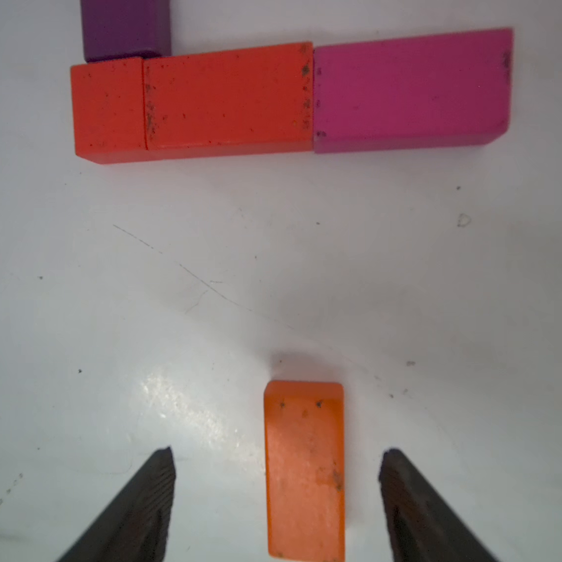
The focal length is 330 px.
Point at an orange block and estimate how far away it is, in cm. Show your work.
Location: (304, 472)
Opposite edges: (265, 473), (344, 473)
Apparent size = 344 − 265 = 79 px
Physical size ≈ 2.8 cm
Depth = focal length × physical size ÷ apparent size = 330 × 2.8 ÷ 79 = 11.7 cm
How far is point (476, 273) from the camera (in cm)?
11.9
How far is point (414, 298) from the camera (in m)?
0.123
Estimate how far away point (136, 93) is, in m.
0.117
